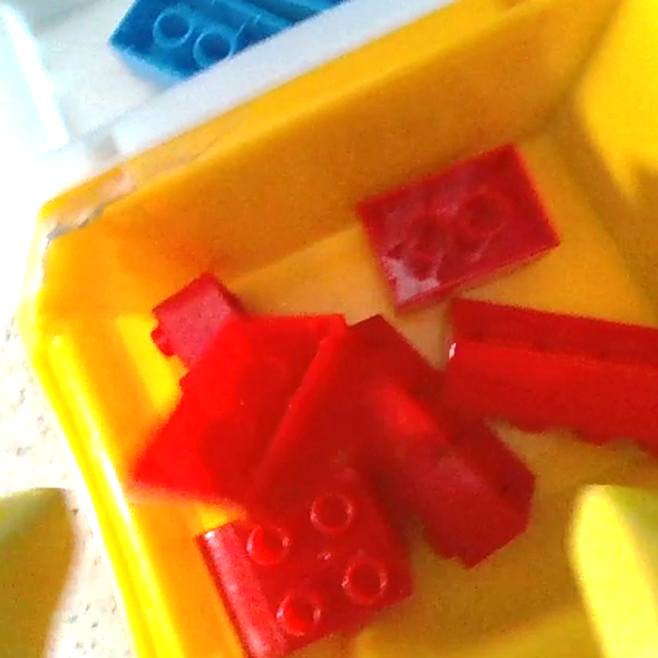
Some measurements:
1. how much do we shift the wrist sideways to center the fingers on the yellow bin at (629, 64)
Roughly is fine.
About 0.07 m right, I think.
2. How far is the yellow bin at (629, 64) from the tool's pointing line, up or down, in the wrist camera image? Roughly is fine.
A correction of 0.06 m up.
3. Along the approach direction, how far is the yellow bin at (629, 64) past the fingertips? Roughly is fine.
0.07 m or so.
